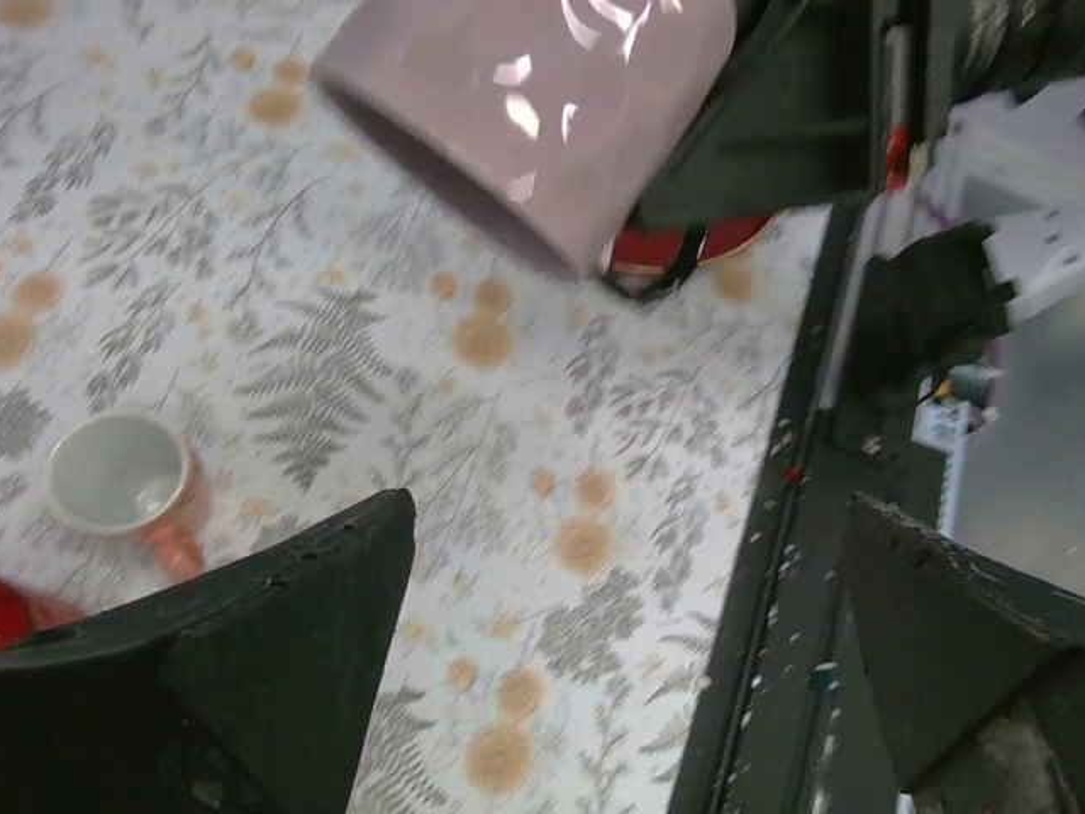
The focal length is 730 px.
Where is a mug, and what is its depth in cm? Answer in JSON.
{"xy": [127, 487], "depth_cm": 42.9}
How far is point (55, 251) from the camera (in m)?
0.51
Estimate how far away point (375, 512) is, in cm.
12.9
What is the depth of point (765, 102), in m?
0.22
